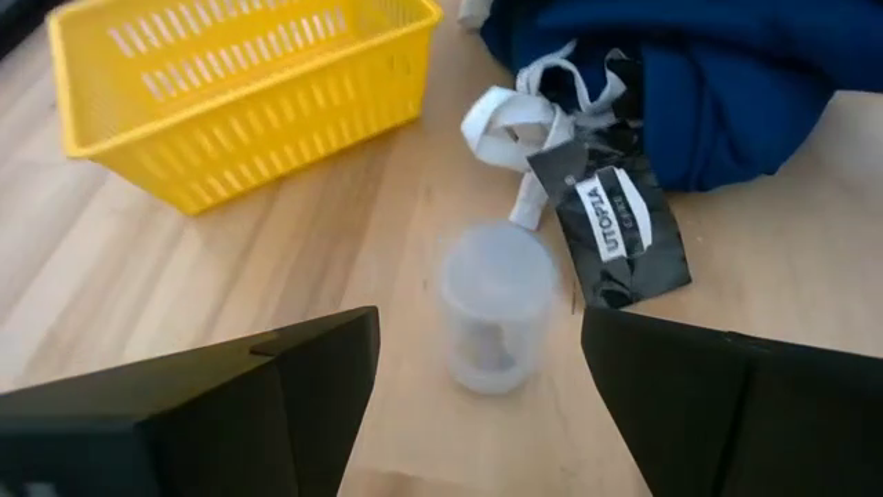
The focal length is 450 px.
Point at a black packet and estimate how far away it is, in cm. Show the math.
Position in the image: (629, 261)
Opposite edges: (580, 137), (645, 298)
Apparent size = sqrt((645 - 580)^2 + (298 - 137)^2) = 174 px
True size ≈ 6.8 cm
Depth = focal length * true size / apparent size = 450 * 6.8 / 174 = 17.6 cm
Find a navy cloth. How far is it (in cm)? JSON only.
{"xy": [749, 60], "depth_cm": 16.2}
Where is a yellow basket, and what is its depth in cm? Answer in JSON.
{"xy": [258, 115], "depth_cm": 18.0}
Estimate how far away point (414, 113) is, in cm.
22.7
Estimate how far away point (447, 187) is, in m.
0.209
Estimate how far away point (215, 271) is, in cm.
19.2
